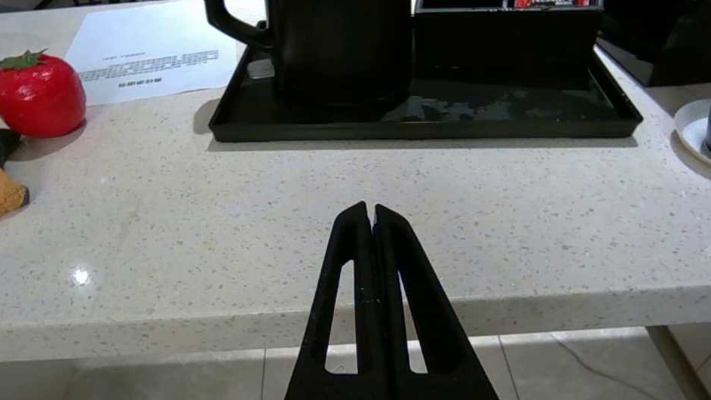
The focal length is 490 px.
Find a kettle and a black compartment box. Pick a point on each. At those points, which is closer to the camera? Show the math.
Kettle: at (336, 35), depth ~ 40.9 cm
Black compartment box: at (490, 38), depth ~ 45.6 cm
Compare the depths: 40.9 < 45.6
Closer to the camera: kettle
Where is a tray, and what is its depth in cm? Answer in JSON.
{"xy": [457, 107], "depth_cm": 44.1}
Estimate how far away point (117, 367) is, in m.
1.254
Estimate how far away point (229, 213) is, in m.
0.363
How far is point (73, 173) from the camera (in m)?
0.413
